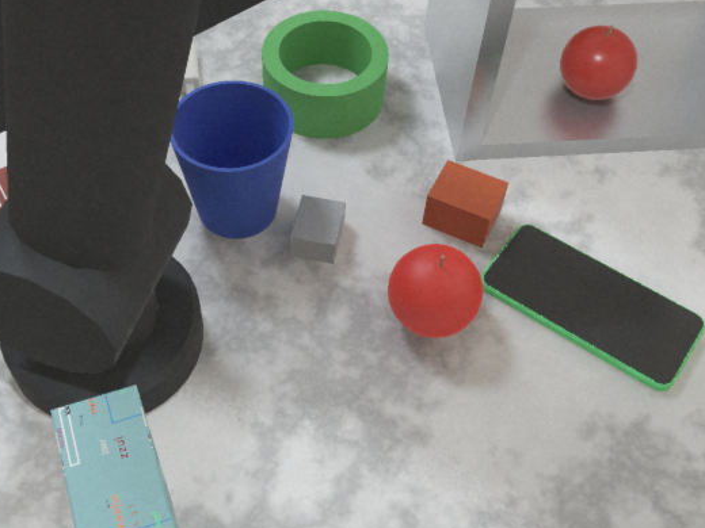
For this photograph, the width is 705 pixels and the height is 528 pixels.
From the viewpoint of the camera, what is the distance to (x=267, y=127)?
2.151 ft

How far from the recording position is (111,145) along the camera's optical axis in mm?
384

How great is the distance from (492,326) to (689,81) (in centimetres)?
30.1

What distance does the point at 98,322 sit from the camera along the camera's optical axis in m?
0.473

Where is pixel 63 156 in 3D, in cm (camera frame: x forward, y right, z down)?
(38.9, -12.8, -4.8)

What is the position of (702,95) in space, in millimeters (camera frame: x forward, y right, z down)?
(760, 291, -140)

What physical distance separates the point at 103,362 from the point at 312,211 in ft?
0.693

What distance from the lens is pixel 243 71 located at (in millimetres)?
776

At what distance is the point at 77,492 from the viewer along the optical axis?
0.374 m

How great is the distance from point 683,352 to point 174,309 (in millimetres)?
348

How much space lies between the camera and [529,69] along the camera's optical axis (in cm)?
76.9

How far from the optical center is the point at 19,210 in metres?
0.444

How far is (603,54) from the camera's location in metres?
0.708

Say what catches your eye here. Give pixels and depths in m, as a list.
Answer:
- block [464,203]: 0.658 m
- phone [594,306]: 0.643 m

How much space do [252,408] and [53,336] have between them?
0.484 ft
